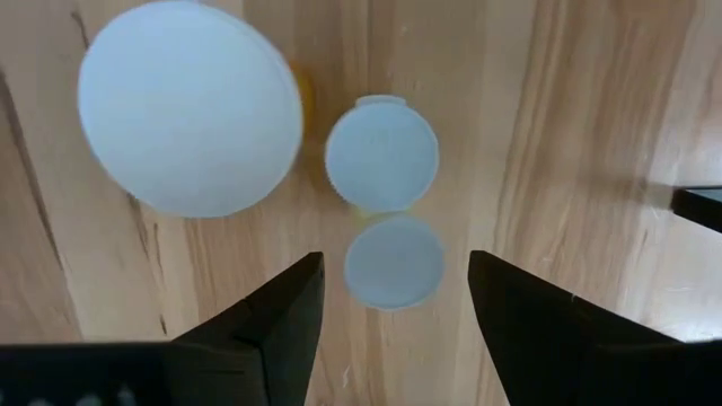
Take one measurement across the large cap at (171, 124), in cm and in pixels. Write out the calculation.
Physical size ≈ 4.4 cm
Edges: (116, 180), (260, 36)
Size in pixels = √((260 - 116)² + (180 - 36)²) = 204 px
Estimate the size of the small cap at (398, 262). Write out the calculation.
Physical size ≈ 2.6 cm
Edges: (346, 284), (441, 245)
Size in pixels = √((441 - 346)² + (284 - 245)²) = 103 px
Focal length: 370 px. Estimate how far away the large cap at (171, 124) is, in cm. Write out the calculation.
Depth = focal length · physical size / size in pixels = 370 · 4.4 / 204 = 8.0 cm
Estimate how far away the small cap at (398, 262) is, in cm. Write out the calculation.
Depth = focal length · physical size / size in pixels = 370 · 2.6 / 103 = 9.3 cm
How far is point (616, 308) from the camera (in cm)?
17.5
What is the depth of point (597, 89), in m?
0.142
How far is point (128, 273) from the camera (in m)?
0.159
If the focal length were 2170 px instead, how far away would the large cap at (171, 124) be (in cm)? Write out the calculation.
Depth = focal length · physical size / size in pixels = 2170 · 4.4 / 204 = 46.8 cm
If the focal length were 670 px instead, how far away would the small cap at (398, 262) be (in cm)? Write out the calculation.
Depth = focal length · physical size / size in pixels = 670 · 2.6 / 103 = 16.9 cm
